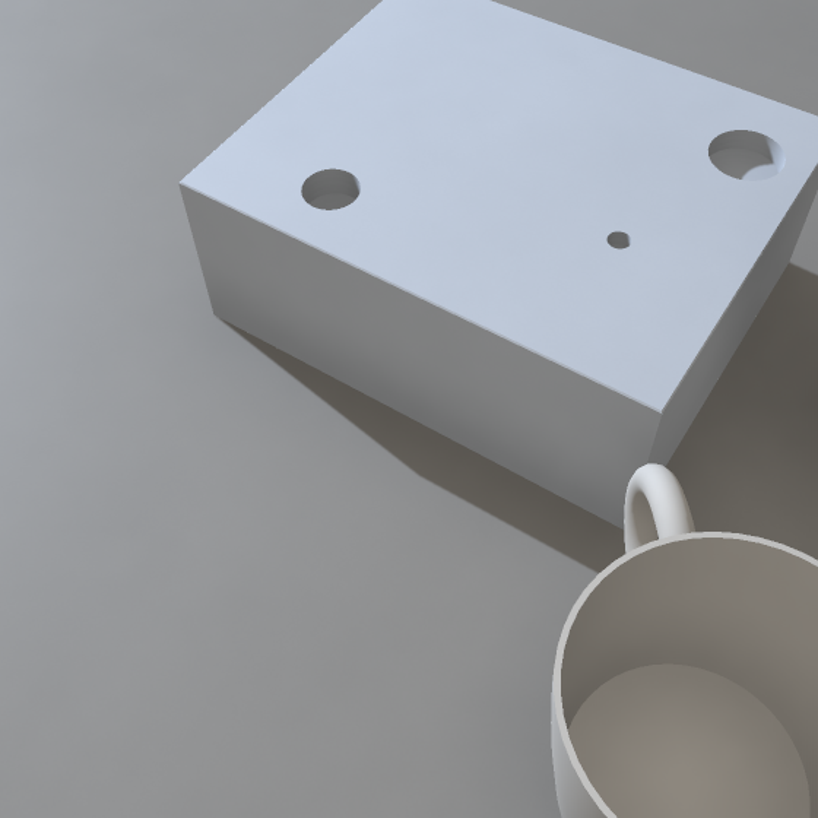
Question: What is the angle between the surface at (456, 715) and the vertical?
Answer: 90 degrees

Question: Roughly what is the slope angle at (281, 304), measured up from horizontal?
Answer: 90 degrees

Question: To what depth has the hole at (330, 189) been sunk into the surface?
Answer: 1.1 cm

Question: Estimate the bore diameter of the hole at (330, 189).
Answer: 2.0 cm

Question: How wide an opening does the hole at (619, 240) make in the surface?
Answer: 0.8 cm

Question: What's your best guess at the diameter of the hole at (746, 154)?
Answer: 2.6 cm

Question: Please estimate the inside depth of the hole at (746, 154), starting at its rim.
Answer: 0.8 cm

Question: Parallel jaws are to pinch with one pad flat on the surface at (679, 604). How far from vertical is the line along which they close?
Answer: 84 degrees

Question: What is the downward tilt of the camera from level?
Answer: 55 degrees

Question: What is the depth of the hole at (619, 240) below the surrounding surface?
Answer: 0.6 cm

